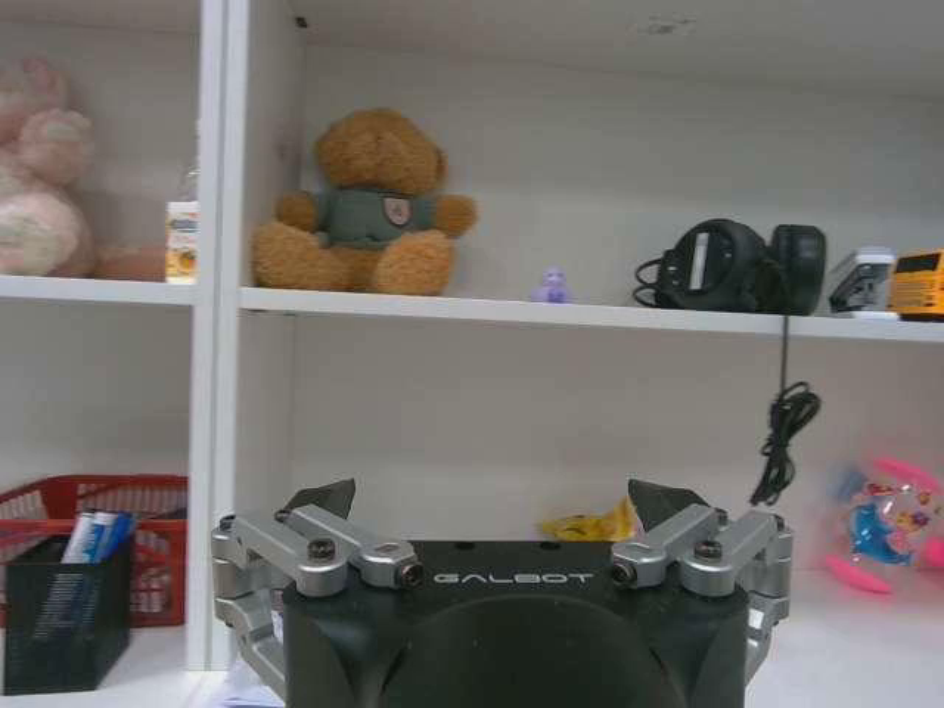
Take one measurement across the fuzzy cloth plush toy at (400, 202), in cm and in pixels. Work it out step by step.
True span ≈ 20.9 cm
Opposite edges: (284, 196), (474, 206)
Span in pixels = √((474 − 284)² + (206 − 196)²) = 190 px
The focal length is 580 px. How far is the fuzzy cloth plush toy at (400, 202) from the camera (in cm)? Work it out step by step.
Distance from the camera = focal length × true span / span in pixels = 580 × 20.9 / 190 = 63.8 cm
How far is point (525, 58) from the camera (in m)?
0.728
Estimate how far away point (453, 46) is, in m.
0.708
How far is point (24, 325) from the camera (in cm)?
71.2
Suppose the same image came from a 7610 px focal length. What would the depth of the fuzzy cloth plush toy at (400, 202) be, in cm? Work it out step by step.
Distance from the camera = focal length × true span / span in pixels = 7610 × 20.9 / 190 = 837.1 cm
